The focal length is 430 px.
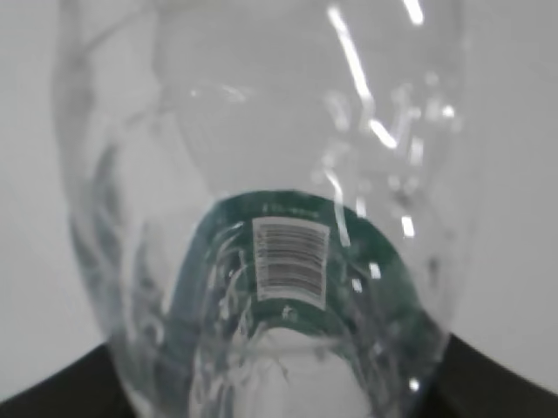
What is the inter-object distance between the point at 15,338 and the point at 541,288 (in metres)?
0.353

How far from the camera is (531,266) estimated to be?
26.7 cm

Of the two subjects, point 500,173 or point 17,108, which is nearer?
point 500,173

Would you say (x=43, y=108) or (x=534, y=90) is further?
(x=43, y=108)

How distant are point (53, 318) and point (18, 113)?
0.529 ft

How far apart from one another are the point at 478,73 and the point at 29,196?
0.338m

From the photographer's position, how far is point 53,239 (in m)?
0.318

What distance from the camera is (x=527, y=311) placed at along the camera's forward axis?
0.261m

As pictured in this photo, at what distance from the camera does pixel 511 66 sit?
28.1 cm

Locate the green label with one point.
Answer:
(292,262)

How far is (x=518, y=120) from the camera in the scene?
27.7cm

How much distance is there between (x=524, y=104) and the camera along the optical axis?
10.87 inches

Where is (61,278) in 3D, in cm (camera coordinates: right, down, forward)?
(-15.9, 6.2, 31.3)

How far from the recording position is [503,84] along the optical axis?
28.2 cm

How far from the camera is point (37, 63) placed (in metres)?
0.343

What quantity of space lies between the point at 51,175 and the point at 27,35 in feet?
0.401

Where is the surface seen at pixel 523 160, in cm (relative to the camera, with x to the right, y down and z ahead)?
(15.4, -2.1, 27.4)
